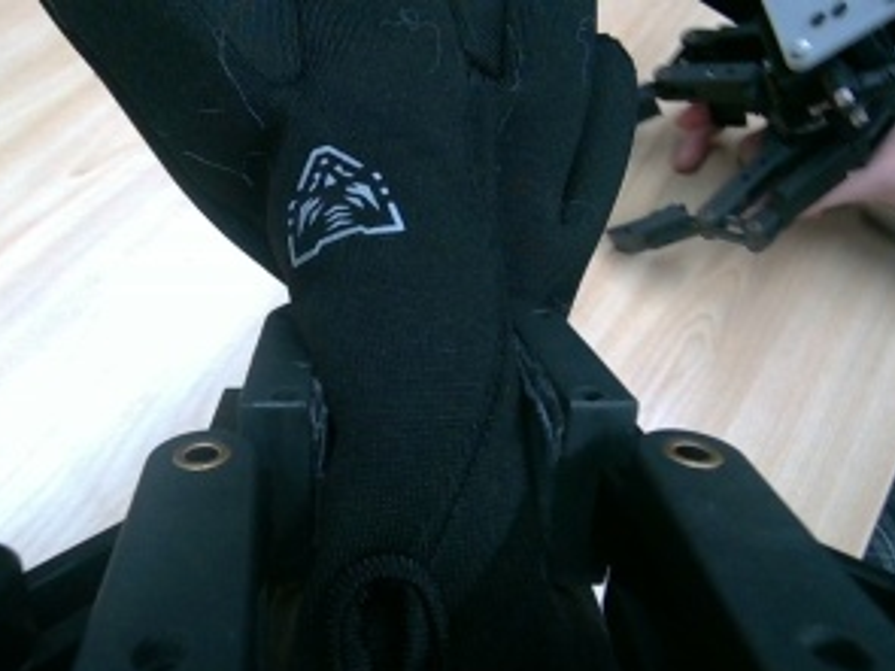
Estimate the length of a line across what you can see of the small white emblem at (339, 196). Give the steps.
Physical size ~ 1.4 cm
Edge pixels: (288, 214), (382, 182)
Size in pixels = sqrt((382 - 288)**2 + (214 - 182)**2) = 99 px
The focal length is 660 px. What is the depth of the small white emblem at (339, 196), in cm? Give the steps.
Distance from the camera = focal length * physical size / size in pixels = 660 * 1.4 / 99 = 9.3 cm
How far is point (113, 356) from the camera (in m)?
0.300
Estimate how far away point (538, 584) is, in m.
0.084
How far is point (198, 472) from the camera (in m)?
0.073
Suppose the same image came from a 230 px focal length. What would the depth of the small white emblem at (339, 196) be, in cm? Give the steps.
Distance from the camera = focal length * physical size / size in pixels = 230 * 1.4 / 99 = 3.3 cm
